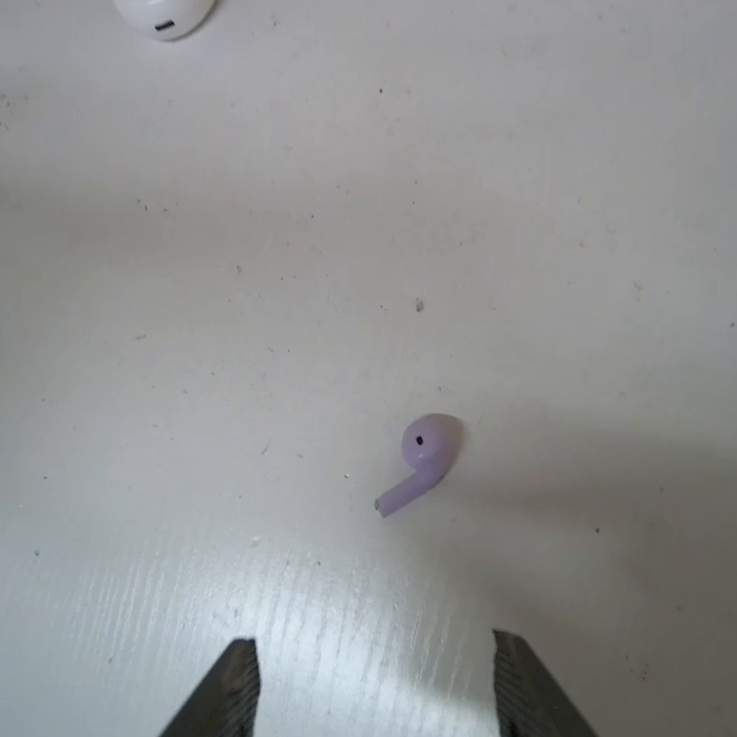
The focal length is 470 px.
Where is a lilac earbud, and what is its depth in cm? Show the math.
Pixel: (426, 441)
Opposite edges: (404, 505), (439, 421)
Size in pixels = √((439 - 404)² + (505 - 421)²) = 91 px
True size ≈ 2.8 cm
Distance from the camera = focal length · true size / size in pixels = 470 · 2.8 / 91 = 14.5 cm
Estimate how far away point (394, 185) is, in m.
0.170
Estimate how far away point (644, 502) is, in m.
0.135
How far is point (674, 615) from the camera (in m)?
0.129
